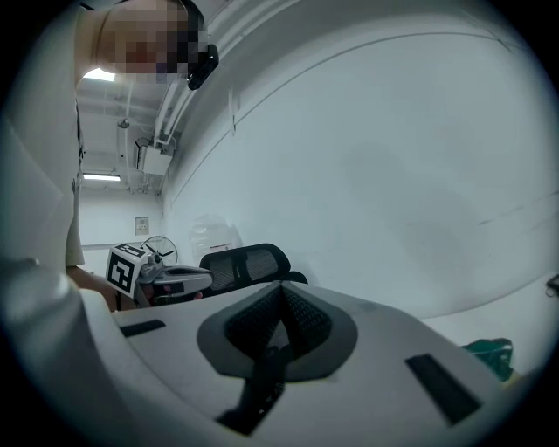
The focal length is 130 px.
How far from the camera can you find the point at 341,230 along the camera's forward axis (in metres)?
0.535

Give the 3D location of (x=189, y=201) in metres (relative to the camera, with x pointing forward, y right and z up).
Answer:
(1.625, -1.285, 0.273)

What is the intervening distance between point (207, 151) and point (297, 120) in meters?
1.168

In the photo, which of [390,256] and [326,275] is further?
[326,275]

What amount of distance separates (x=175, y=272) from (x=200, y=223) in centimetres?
67.5

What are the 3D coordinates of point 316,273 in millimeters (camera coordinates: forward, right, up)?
(601, 171, -258)

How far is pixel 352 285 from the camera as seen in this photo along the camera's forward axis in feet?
1.637

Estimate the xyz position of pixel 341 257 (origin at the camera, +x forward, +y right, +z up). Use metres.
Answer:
(0.532, 0.263, -0.163)

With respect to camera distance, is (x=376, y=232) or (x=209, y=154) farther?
(x=209, y=154)

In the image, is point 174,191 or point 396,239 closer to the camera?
point 396,239

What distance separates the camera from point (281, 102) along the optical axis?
678mm

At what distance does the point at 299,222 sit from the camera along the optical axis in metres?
0.655

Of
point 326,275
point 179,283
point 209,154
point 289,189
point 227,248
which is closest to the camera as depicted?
point 179,283

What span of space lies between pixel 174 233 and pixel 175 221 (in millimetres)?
319

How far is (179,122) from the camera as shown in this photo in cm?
174.7

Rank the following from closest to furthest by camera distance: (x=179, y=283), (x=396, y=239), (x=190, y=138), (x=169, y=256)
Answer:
(x=179, y=283), (x=396, y=239), (x=190, y=138), (x=169, y=256)

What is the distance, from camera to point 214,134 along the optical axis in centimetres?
120.9

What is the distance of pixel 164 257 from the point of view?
2.135 m

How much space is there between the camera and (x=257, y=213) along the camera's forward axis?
0.827 meters

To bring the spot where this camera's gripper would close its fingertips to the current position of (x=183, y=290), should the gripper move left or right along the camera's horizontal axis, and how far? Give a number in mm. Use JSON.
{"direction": "left", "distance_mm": 154}

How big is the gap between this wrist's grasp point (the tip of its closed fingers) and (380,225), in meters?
0.516

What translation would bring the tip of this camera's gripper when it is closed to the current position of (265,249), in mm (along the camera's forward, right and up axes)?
(467, -65, -74)

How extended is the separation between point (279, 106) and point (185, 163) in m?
1.996

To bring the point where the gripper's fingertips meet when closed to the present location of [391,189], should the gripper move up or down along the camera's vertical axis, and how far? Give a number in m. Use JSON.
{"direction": "up", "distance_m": 0.174}

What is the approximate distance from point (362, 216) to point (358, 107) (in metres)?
0.500

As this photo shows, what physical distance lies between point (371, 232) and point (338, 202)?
184 mm

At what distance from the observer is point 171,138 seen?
71.42 inches
